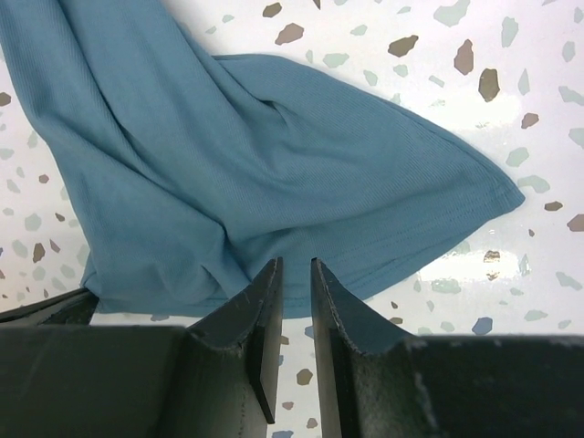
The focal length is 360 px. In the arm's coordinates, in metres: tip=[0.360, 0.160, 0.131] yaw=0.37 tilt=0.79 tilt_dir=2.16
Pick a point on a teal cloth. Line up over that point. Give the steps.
Teal cloth: at (207, 166)
Going straight down, the gripper lands at: (332, 232)
Error right in the image ≈ -0.078 m
Error up in the image ≈ 0.046 m
Image right, in the arm's axes = (cos(yaw), sin(yaw)) = (cos(0.37), sin(0.37)) = (0.932, 0.362)
Image up, in the arm's axes = (-sin(yaw), cos(yaw)) = (-0.362, 0.932)
Move = error right × image right + error up × image up = -0.078 × (0.932, 0.362) + 0.046 × (-0.362, 0.932) = (-0.089, 0.015) m
New position = tip + move = (0.360, 0.160) + (-0.089, 0.015) = (0.271, 0.175) m
Length of the move = √((-0.089)² + 0.015²) = 0.090 m
Lined up already (within 0.02 m)? 0.090 ≥ 0.02, so no
